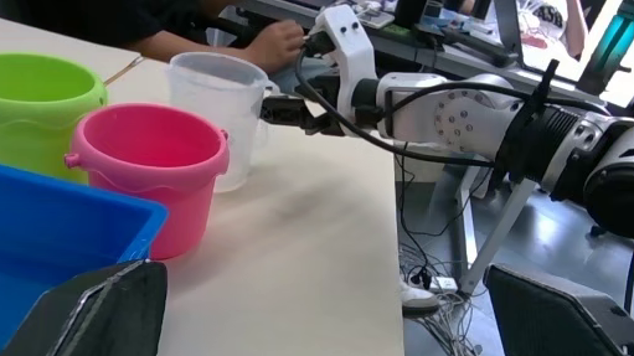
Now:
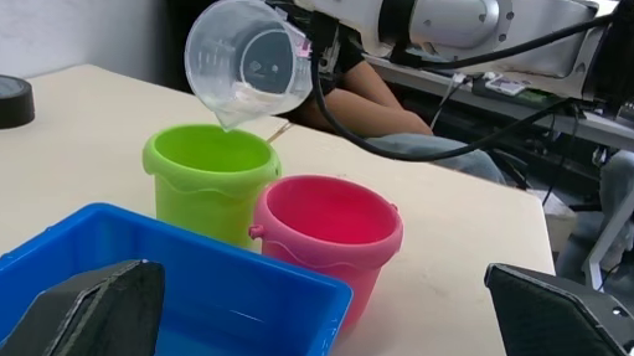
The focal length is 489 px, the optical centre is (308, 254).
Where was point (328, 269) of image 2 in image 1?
[148, 194]
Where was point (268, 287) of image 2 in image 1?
[85, 215]
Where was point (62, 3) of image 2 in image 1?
out of view
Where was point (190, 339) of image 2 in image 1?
[11, 276]
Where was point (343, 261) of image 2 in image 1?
[162, 184]
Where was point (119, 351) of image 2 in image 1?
on the gripper
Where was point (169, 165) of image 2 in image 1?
out of view
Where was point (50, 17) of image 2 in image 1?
out of view
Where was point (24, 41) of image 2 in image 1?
out of view
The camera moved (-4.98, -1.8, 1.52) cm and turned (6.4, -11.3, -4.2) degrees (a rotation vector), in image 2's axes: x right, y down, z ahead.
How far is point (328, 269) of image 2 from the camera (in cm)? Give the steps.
In image 1: (148, 194)
Lens distortion: small
With the camera's turn undone = (148, 194) rotated by (-6.4, 11.3, 4.2) degrees = (253, 243)
Disparity in x = 253 - 328 = -75 px
Pixels from centre = 253 - 308 = -55 px
Depth = (focal length · move right - pixels from centre · move ahead) / disparity = (489 · (-4.98) - (-55) · 1.52) / (-75) = (-2435.22 - (-83.6)) / (-75) = -2351.62 / (-75) = 31.4 cm
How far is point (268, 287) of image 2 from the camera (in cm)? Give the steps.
In image 1: (85, 215)
Lens distortion: small
With the camera's turn undone = (85, 215) rotated by (-6.4, 11.3, 4.2) degrees = (195, 259)
Disparity in x = 195 - 268 = -73 px
Pixels from centre = 195 - 308 = -113 px
Depth = (focal length · move right - pixels from centre · move ahead) / disparity = (489 · (-4.98) - (-113) · 1.52) / (-73) = (-2435.22 - (-171.76)) / (-73) = -2263.46 / (-73) = 31.0 cm
